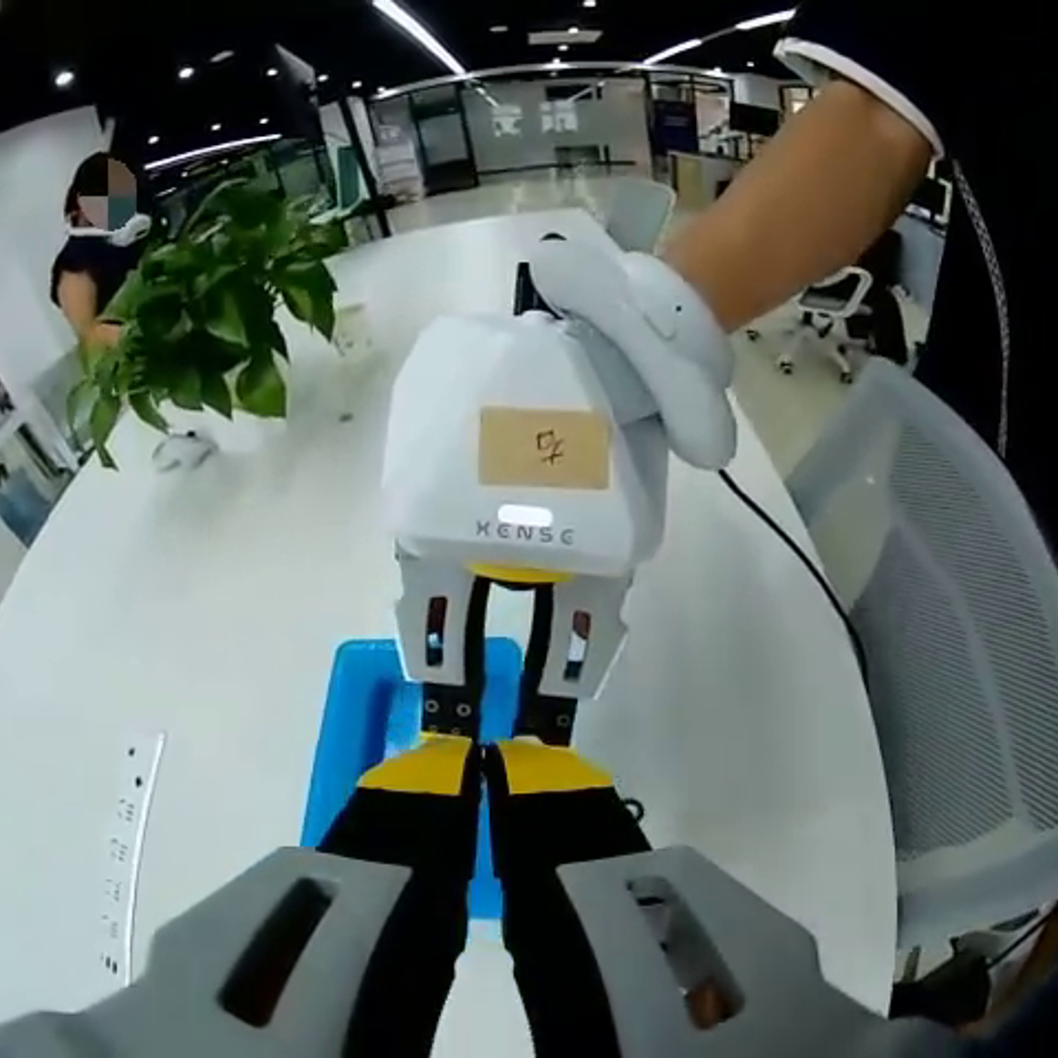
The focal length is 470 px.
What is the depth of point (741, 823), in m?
0.21
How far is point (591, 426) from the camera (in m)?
0.09
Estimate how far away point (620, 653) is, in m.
0.31
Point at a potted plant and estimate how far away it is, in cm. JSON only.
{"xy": [199, 347], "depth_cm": 39.6}
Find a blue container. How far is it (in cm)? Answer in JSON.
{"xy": [371, 726], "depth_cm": 29.9}
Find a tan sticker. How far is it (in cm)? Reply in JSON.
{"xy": [532, 446], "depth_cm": 9.0}
